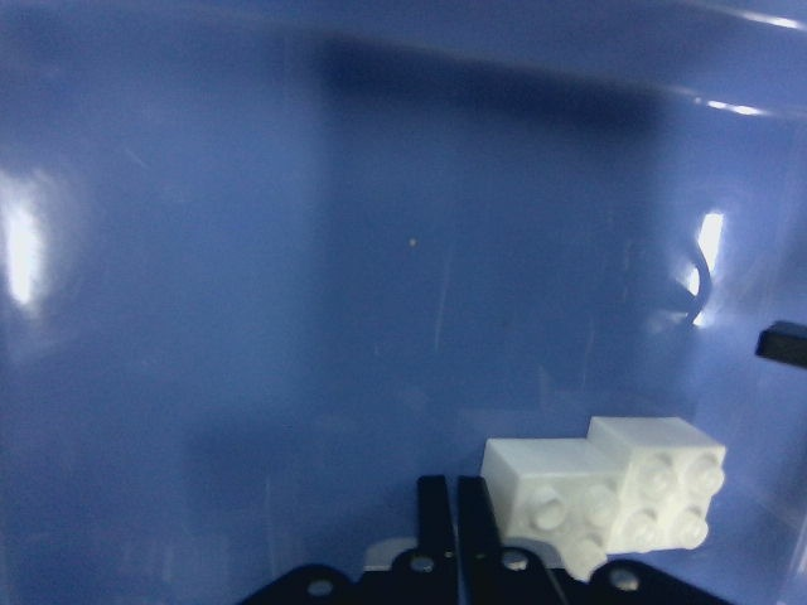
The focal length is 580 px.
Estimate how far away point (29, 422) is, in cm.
12.2
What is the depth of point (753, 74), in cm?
14.8
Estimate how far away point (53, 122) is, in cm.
11.0
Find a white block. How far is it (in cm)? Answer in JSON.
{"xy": [671, 463], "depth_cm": 15.4}
